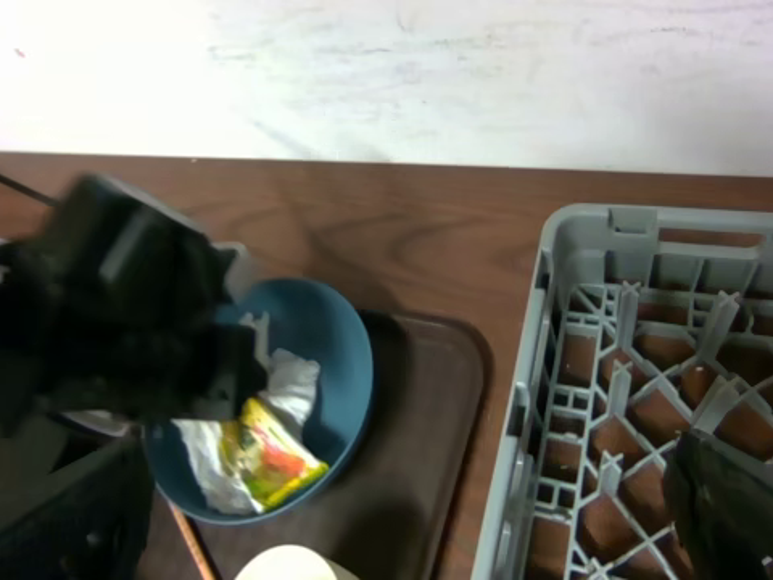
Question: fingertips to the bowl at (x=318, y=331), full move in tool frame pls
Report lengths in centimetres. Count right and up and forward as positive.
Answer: [-7.6, -15.7, 33.4]

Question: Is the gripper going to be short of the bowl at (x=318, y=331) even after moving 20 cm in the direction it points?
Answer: Yes

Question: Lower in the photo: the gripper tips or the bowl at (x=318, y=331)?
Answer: The gripper tips

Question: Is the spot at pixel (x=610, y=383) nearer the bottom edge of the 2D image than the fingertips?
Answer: No

